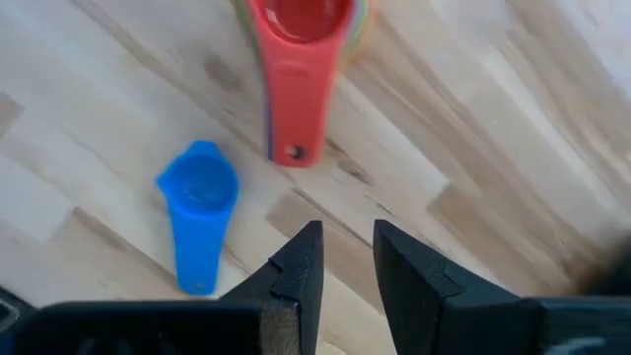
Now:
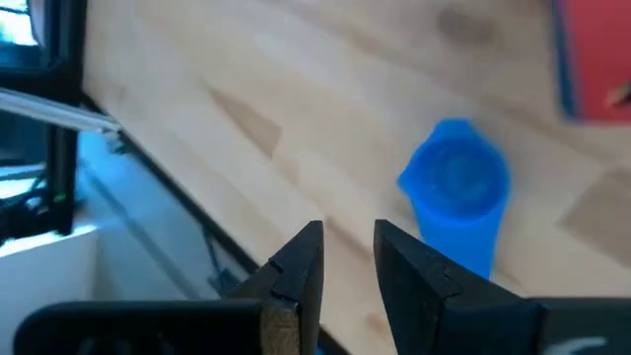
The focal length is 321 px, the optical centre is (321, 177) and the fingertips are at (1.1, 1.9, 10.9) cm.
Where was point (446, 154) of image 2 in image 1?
[196, 166]
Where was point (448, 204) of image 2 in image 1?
[195, 202]
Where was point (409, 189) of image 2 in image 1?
[166, 189]
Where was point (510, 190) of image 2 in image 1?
[238, 195]
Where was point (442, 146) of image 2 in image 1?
[194, 160]
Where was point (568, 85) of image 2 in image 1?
[271, 144]
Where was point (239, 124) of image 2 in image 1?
out of view
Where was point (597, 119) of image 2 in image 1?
[283, 165]
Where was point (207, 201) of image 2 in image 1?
out of view
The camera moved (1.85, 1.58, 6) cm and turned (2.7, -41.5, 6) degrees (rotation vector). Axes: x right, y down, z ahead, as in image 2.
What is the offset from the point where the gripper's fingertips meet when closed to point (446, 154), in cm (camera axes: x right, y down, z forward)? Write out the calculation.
In image 1: (196, 166)
Lens distortion: small
Corrected for the turn = (196, 166) rotated by (-2.7, 41.5, -6) degrees = (439, 182)
Parallax in y = 182 - 154 = 28 px
Pixels from centre = 182 - 177 = 5 px
Depth = (focal length * move down - pixels from centre * move ahead) / parallax = (321 * 1.58 - 5 * 6) / 28 = (507.18 - 30) / 28 = 477.18 / 28 = 17.0 cm
Right of the camera = (x - centre x) * depth / focal length = (446 - 321) * 17.0 / 321 = 6.6 cm
Down from the camera = (y - centre y) * depth / focal length = (154 - 177) * 17.0 / 321 = -1.2 cm
From the fingertips = (right, down, depth) - fingertips = (6.6, -1.2, 17.0) - (1.1, 1.9, 10.9) = (5.5, -3.1, 6.1) cm
Between the fingers? no
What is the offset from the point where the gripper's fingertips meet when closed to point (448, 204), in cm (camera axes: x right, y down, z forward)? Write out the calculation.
In image 1: (195, 202)
Lens distortion: small
Corrected for the turn = (195, 202) rotated by (-2.7, 41.5, -6) degrees = (442, 218)
Parallax in y = 218 - 204 = 14 px
Pixels from centre = 218 - 177 = 41 px
Depth = (focal length * move down - pixels from centre * move ahead) / parallax = (321 * 1.58 - 41 * 6) / 14 = (507.18 - 246) / 14 = 261.18 / 14 = 18.7 cm
Right of the camera = (x - centre x) * depth / focal length = (448 - 321) * 18.7 / 321 = 7.4 cm
Down from the camera = (y - centre y) * depth / focal length = (204 - 177) * 18.7 / 321 = 1.6 cm
From the fingertips = (right, down, depth) - fingertips = (7.4, 1.6, 18.7) - (1.1, 1.9, 10.9) = (6.3, -0.3, 7.8) cm
Between the fingers? no
